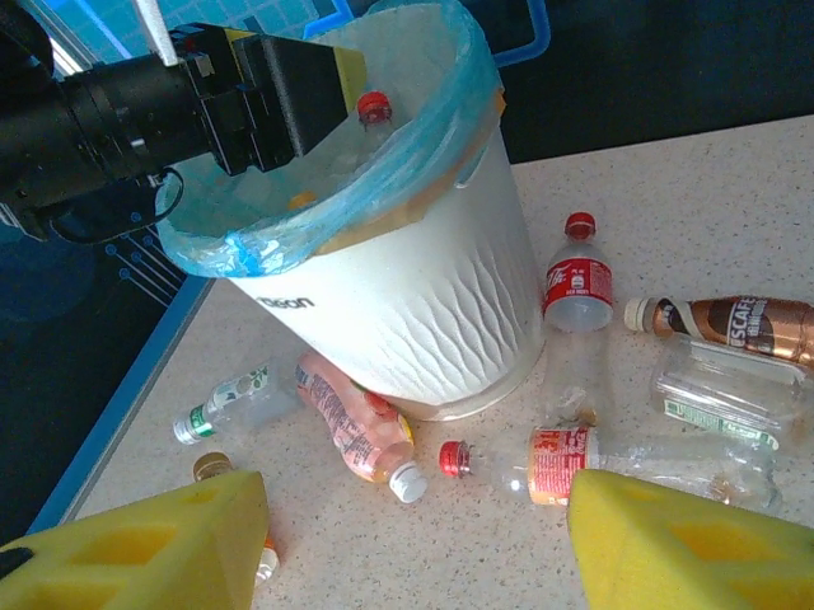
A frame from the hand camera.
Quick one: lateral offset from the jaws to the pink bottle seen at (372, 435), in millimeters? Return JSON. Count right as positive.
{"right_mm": -36}
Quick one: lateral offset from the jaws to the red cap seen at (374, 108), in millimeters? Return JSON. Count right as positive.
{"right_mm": -35}
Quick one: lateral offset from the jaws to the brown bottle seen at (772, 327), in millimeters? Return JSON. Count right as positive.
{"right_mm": 268}
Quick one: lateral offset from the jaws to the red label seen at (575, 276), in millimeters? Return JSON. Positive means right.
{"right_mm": 153}
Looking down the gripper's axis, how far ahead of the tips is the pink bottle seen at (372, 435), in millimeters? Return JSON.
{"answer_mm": 287}
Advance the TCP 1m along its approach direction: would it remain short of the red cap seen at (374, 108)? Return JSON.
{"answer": false}
